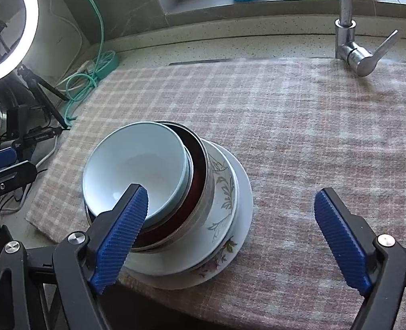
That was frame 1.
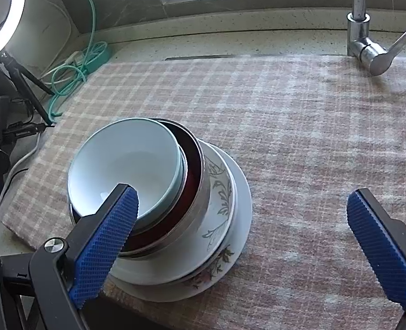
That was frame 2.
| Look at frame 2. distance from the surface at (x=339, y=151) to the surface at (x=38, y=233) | 46cm |
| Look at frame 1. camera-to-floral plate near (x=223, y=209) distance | 27cm |
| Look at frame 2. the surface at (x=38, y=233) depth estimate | 39cm |
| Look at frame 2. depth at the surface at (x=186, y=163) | 23cm |
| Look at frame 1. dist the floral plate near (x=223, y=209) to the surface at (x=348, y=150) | 18cm |
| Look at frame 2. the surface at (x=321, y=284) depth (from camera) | 24cm |
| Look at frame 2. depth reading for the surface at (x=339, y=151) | 30cm |
